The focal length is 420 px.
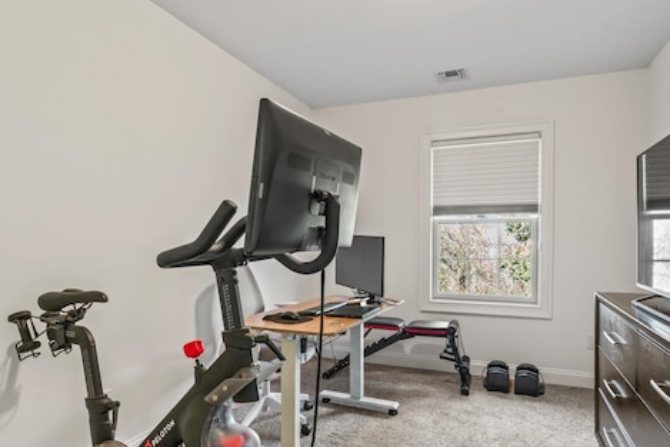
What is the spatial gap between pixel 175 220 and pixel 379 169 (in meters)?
2.15

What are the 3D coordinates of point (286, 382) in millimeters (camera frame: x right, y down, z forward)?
(-254, 841, 2173)

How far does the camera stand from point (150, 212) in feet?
8.03

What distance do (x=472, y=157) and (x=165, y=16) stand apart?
8.79ft

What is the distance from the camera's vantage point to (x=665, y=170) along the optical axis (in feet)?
5.92

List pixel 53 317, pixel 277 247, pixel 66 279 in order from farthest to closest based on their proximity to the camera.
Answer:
pixel 66 279 → pixel 53 317 → pixel 277 247

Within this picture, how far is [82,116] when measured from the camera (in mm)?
2070

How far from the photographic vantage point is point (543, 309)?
348cm

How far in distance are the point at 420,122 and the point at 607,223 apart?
182cm

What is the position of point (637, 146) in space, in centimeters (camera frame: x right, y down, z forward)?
(242, -61, 326)

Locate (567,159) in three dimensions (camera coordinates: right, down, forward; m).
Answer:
(1.97, -0.54, 3.46)

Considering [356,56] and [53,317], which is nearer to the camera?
[53,317]

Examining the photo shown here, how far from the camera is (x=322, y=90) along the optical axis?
3896 millimetres

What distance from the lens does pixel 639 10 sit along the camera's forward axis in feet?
8.06

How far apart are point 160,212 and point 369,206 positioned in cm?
215

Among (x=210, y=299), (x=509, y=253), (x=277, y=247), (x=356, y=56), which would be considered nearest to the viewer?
(x=277, y=247)

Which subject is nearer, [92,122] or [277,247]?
[277,247]

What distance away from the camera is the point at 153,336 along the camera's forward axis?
2.43 metres

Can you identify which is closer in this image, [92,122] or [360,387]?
[92,122]

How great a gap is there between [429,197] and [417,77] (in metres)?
1.09

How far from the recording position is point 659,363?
4.32 ft

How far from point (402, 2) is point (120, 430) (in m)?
2.84

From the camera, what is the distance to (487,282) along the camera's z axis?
149 inches
